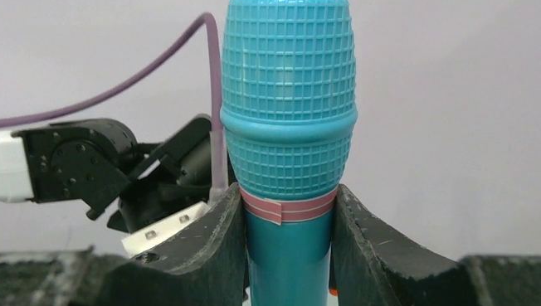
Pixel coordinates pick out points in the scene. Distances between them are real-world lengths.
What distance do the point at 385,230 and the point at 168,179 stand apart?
24.2 centimetres

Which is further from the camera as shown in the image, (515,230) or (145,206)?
(515,230)

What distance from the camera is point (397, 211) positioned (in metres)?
0.840

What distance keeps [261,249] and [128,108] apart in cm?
65.8

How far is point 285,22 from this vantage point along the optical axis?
0.302 ft

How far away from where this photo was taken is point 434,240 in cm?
78.0

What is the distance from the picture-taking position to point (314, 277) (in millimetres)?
125

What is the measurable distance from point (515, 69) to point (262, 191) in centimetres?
64.6

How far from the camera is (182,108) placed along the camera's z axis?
770mm

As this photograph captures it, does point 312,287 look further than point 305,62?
Yes

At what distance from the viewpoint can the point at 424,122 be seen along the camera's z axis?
0.732m

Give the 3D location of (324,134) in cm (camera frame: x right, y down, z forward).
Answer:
(1.6, -0.5, 10.2)

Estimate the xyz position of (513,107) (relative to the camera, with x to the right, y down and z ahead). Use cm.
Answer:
(42.5, -8.0, 59.4)

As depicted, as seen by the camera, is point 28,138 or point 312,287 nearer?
point 312,287

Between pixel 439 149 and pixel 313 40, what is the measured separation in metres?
0.714

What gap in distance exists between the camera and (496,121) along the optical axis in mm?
621

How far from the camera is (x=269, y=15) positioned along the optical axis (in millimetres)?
92

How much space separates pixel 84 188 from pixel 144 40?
0.514m

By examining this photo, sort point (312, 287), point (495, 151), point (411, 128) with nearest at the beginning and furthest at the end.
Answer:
1. point (312, 287)
2. point (495, 151)
3. point (411, 128)

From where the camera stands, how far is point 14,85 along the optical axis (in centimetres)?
60.1

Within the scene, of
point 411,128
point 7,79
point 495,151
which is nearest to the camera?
point 7,79

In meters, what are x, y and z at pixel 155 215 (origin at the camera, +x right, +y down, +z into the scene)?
(-0.090, 0.049, 0.288)
